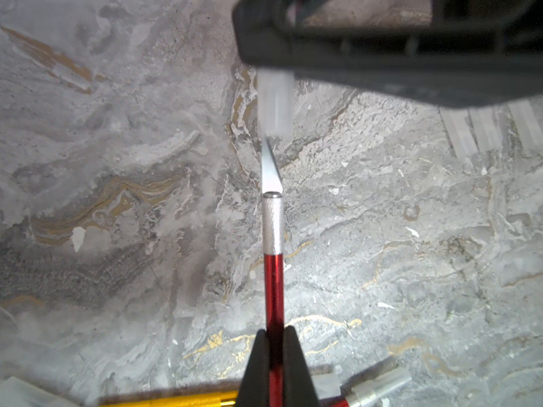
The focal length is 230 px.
Depth estimate for the red carving knife located at (x=274, y=292), please. Round it. Answer in a sentence.
It's roughly 3 inches from the lens.
Work out how far the spot at (x=457, y=196) is from the camera's viewpoint. Round it. Answer in a sentence.
Its depth is about 7 inches.
Give me the depth of the spot at (x=77, y=216). Round it. Tell me briefly.
5 inches.
